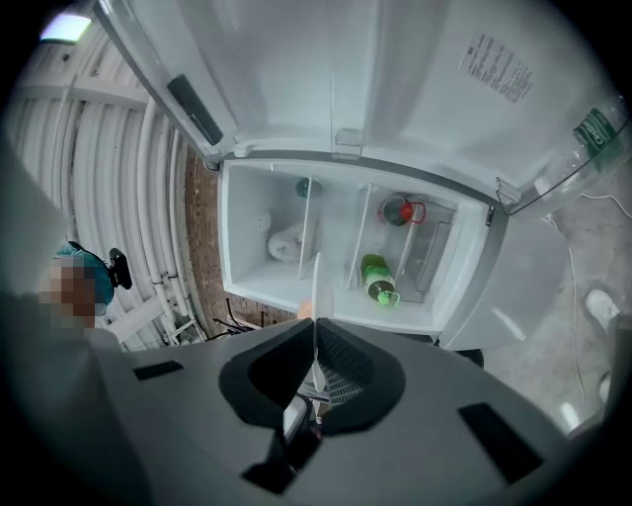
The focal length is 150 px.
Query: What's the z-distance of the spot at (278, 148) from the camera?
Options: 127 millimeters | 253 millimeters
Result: 253 millimeters
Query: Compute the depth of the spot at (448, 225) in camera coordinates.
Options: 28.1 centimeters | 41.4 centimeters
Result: 41.4 centimeters
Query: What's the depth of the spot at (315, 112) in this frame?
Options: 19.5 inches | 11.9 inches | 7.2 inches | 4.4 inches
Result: 7.2 inches
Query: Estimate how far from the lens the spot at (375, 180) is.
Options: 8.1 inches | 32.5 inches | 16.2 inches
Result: 16.2 inches
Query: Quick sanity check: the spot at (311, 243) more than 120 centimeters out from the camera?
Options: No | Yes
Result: No
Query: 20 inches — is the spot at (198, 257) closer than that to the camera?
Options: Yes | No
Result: No
